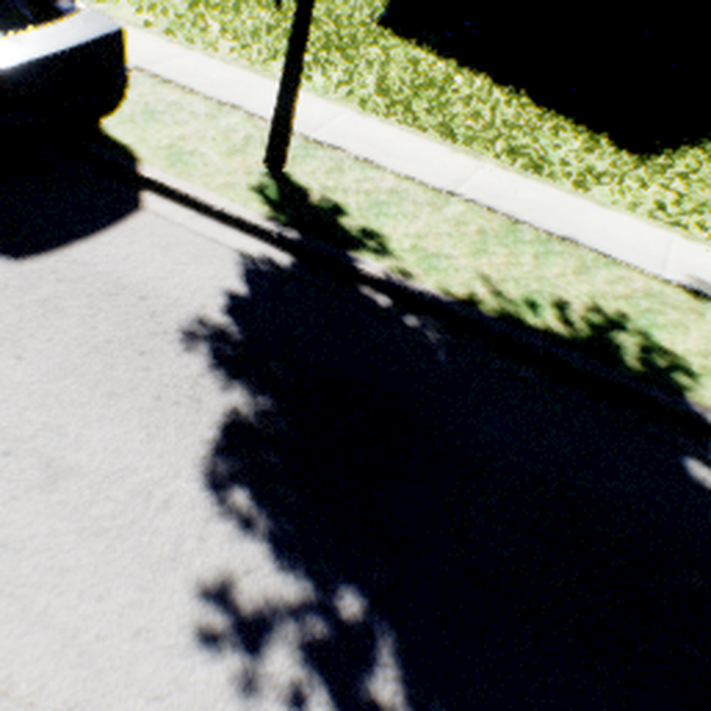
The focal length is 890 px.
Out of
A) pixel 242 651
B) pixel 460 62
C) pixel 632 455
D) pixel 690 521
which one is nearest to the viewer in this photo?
pixel 242 651

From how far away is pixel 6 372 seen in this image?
18.8ft

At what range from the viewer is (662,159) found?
38.1 ft

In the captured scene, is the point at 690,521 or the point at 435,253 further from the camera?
the point at 435,253

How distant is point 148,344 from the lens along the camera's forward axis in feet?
20.6

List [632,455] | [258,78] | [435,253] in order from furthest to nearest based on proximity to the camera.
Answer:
[258,78], [435,253], [632,455]

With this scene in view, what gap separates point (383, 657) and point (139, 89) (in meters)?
7.06

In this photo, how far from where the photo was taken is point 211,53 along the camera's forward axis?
36.0ft

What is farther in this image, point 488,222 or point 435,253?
point 488,222

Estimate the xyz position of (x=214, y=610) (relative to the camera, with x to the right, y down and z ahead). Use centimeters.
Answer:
(-73, 127, 472)

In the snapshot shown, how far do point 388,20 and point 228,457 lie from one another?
1022cm

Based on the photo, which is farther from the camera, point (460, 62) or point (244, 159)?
point (460, 62)

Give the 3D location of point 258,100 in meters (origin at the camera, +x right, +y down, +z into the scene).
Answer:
(-1.13, -3.02, 10.07)

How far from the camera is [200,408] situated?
5.89 meters

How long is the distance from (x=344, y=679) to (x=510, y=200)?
6.05 meters

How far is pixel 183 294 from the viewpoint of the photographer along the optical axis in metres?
6.86

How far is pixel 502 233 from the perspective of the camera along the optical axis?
869 cm

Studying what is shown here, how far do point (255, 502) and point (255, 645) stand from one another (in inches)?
37.3

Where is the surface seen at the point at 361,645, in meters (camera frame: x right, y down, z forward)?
(0.03, 1.46, 4.76)

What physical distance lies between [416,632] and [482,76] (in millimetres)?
9460

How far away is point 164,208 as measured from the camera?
25.8 ft

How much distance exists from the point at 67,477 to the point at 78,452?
0.68 feet

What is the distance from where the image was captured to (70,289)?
659 centimetres
